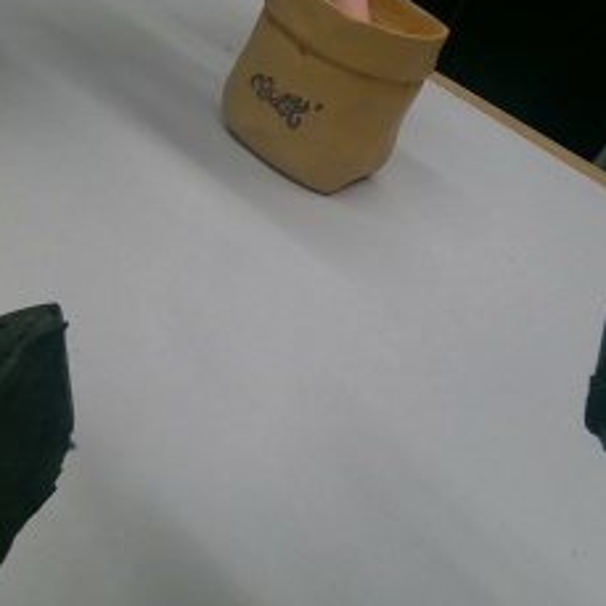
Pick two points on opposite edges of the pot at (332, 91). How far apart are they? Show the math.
Physical size ≈ 7.3 cm
Edges: (251, 38), (402, 113)
Size in the image = √((402 - 251)² + (113 - 38)²) = 169 px
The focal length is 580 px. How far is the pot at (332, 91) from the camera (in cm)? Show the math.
Depth = focal length · physical size / size in the image = 580 · 7.3 / 169 = 25.1 cm
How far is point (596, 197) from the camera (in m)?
0.370
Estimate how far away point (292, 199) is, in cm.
25.5
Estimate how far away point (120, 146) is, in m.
0.245
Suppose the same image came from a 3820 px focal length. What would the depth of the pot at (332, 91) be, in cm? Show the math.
Depth = focal length · physical size / size in the image = 3820 · 7.3 / 169 = 165.0 cm
